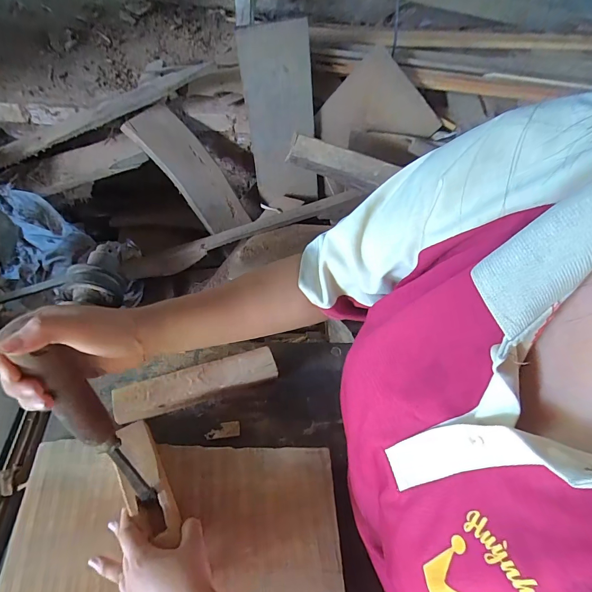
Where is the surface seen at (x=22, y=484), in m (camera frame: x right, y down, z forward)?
(-0.339, 0.233, 0.443)

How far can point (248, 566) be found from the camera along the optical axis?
1.283 ft

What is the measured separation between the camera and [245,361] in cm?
51.9

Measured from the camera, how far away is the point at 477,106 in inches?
49.81

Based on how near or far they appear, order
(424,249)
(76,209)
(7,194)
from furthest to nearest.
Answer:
(76,209), (7,194), (424,249)

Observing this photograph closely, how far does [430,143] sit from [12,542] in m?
1.363

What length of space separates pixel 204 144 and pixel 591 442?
1418 mm

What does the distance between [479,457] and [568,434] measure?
4.6 cm

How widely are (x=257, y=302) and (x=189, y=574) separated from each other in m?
0.256

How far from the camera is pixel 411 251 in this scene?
26.6 cm

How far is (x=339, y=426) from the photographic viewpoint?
20.27 inches

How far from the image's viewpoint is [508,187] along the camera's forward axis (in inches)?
7.99

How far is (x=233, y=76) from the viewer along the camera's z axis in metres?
1.240

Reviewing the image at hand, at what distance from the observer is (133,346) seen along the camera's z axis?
11.96 inches

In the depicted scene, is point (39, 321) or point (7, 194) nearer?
point (39, 321)

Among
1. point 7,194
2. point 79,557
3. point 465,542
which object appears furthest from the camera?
point 7,194

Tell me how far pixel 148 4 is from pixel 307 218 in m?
1.217

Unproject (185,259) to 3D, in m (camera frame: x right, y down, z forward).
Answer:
(-0.371, -0.122, 1.200)

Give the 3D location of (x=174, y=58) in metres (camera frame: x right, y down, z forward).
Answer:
(-0.442, -0.865, 1.301)

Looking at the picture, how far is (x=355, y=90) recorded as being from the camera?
1172mm

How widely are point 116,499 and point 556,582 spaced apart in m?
0.425

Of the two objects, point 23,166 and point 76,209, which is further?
point 76,209

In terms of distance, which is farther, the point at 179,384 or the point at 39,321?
the point at 179,384
